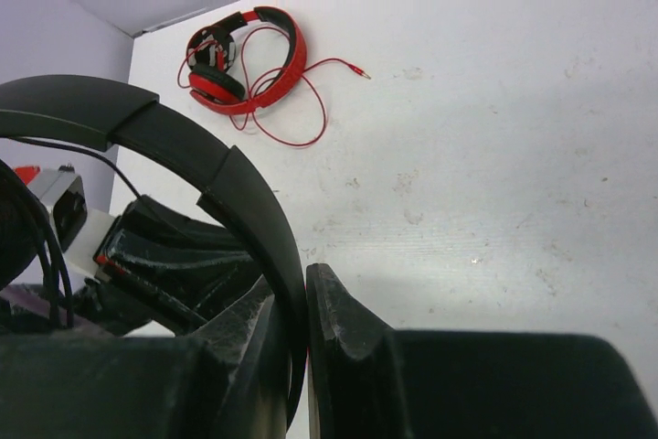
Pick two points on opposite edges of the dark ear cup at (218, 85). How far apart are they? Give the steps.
Actual span ≈ 8.5 cm
Edge pixels: (190, 73), (244, 96)
Apparent span = √((244 - 190)² + (96 - 73)²) = 59 px
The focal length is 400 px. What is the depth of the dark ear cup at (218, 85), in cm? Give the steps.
Depth = focal length · actual span / apparent span = 400 · 8.5 / 59 = 57.6 cm
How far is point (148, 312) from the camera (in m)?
0.292
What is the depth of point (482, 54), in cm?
47.4
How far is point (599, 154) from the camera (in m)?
0.399
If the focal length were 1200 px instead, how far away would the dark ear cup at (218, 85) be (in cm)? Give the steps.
Depth = focal length · actual span / apparent span = 1200 · 8.5 / 59 = 172.9 cm
